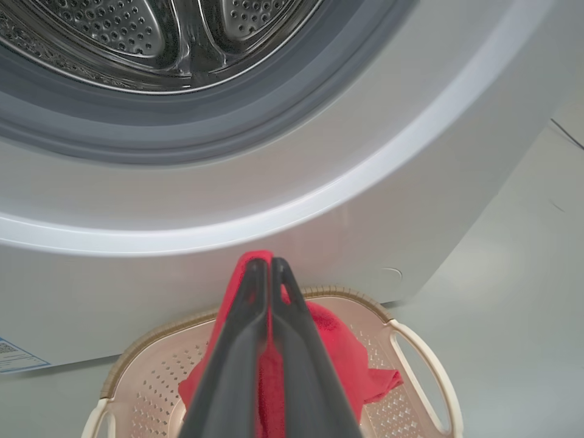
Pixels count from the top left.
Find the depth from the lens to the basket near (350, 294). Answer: roughly 0.300 m
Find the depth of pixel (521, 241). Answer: roughly 0.576 m
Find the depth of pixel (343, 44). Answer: roughly 0.172 m
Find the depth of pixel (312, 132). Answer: roughly 0.209 m
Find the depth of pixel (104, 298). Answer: roughly 0.253 m
